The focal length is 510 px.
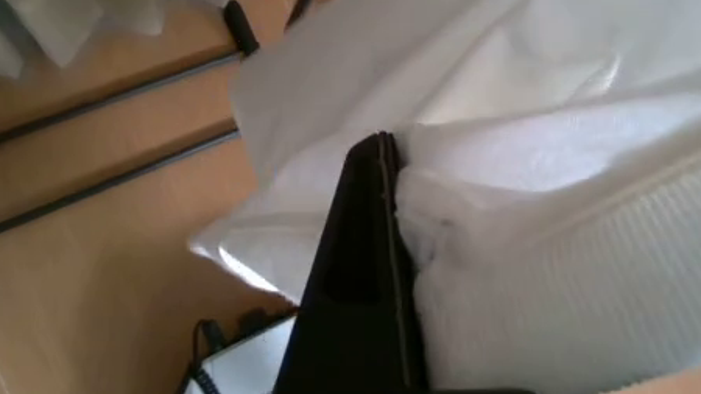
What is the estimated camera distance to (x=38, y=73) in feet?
3.409

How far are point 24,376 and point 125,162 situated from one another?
17.55 inches

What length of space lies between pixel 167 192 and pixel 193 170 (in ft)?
0.236

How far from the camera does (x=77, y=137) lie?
1.052 meters

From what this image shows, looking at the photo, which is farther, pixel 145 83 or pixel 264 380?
pixel 145 83

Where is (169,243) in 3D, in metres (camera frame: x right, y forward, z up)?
(-0.382, 1.087, -0.097)

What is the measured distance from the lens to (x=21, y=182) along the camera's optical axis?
1013 millimetres

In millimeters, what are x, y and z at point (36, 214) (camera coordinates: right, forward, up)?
(-618, 1012, -33)

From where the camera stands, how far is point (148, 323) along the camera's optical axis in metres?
1.058

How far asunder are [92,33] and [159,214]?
1.353 feet

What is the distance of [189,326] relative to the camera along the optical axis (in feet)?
3.545

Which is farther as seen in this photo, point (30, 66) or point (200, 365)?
point (30, 66)

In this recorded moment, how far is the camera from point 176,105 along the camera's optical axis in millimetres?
1120

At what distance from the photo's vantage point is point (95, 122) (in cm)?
106.6

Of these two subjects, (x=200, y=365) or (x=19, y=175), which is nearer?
(x=200, y=365)

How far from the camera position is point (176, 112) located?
44.03 inches

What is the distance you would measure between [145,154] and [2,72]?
301 millimetres

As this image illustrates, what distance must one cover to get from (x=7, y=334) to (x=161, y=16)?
69.0 centimetres

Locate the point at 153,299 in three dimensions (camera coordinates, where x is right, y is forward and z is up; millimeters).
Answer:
(-406, 1066, -211)

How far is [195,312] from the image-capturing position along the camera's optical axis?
3.565ft

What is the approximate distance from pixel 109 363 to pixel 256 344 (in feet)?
1.173
